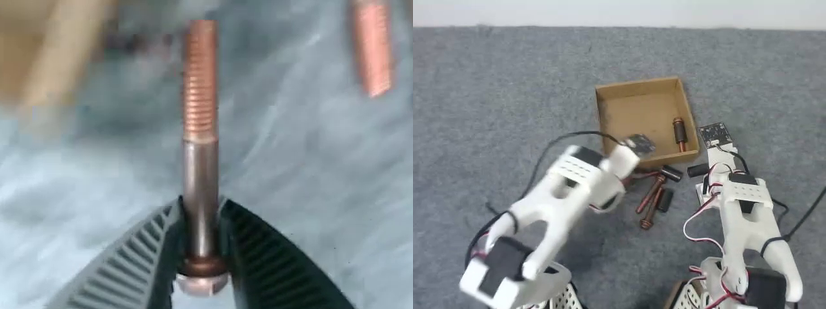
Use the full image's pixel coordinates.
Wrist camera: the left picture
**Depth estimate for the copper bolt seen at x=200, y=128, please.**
0.118 m

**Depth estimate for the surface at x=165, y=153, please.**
0.137 m

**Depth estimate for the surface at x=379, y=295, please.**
0.156 m

